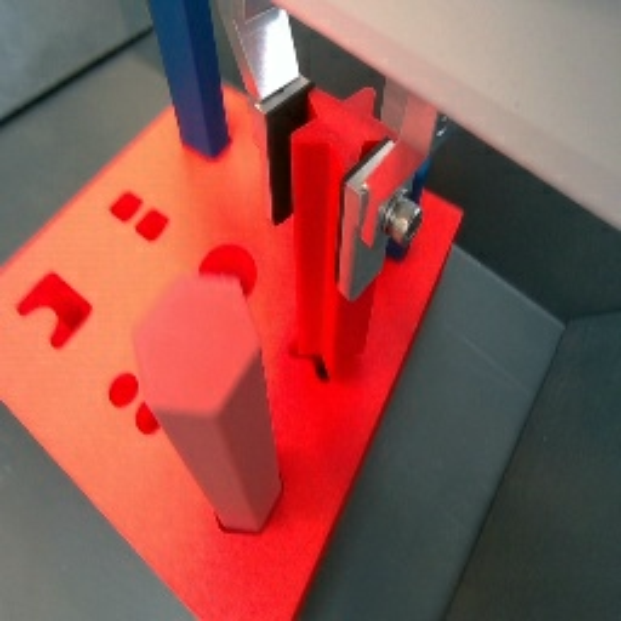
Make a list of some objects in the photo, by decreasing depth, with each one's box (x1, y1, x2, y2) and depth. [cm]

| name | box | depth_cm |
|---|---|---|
| red peg board | [0, 92, 461, 619] | 22.9 |
| pink hexagonal peg | [133, 277, 281, 531] | 9.4 |

